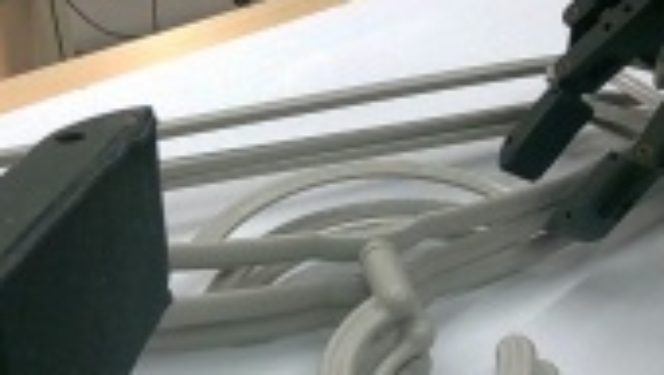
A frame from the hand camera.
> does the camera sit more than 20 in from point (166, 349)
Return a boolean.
false
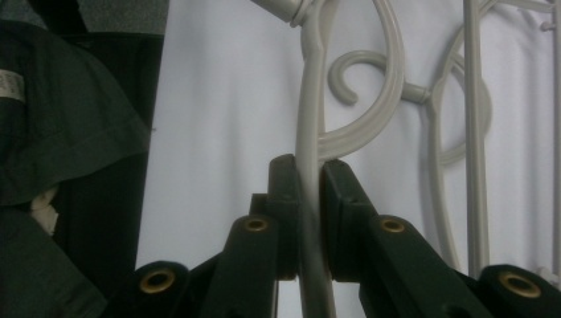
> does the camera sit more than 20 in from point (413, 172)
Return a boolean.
false
